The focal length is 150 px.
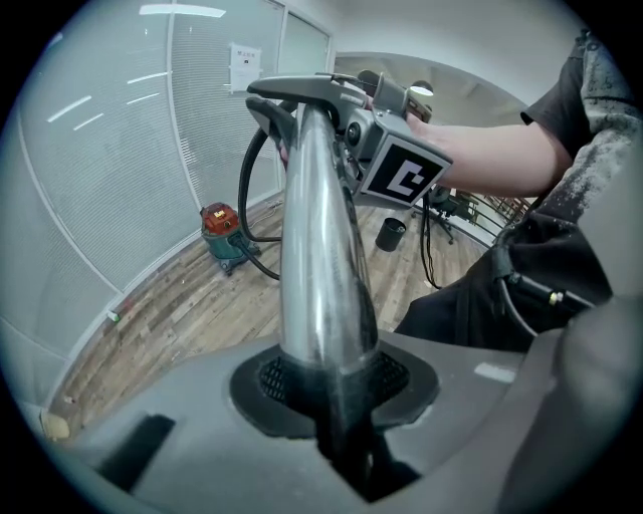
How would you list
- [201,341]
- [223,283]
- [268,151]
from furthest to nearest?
[268,151] → [223,283] → [201,341]

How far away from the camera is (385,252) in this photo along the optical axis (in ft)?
4.61

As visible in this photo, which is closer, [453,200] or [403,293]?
[403,293]

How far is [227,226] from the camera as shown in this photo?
0.88 metres

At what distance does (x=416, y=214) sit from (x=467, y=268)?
1.00 meters

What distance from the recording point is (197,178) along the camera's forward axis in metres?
1.01

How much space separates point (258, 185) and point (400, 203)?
1981 mm

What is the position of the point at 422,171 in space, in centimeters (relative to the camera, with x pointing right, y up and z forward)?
(6.7, 5.9, 8.8)

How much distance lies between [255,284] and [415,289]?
126.8 centimetres

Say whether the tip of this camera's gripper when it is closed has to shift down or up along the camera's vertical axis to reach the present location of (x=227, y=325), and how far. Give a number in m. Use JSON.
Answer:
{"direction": "down", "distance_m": 0.399}

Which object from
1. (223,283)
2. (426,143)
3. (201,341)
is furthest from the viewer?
(223,283)

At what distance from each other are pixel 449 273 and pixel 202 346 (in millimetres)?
2147

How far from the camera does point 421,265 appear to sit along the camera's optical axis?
1342 millimetres

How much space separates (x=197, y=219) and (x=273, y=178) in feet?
3.54

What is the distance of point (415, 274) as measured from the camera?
1259 millimetres

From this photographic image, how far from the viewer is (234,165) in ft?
4.15

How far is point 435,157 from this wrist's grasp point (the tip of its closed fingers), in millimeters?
138

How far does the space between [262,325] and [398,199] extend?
0.99m

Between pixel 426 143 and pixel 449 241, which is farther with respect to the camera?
pixel 449 241

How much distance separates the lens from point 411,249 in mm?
1480

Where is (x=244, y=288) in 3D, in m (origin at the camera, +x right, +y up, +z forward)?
(-0.591, -0.246, 1.006)

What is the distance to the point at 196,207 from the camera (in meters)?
1.14

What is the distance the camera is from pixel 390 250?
141.0 cm

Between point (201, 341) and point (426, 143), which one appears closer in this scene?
point (426, 143)

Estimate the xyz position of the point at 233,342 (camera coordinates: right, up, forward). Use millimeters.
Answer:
(-554, -528, 749)

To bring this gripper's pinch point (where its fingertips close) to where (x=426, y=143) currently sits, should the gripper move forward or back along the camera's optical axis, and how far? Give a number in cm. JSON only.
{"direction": "back", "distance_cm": 3.8}

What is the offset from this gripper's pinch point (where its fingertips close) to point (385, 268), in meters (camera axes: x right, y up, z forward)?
(0.504, -0.068, 1.161)
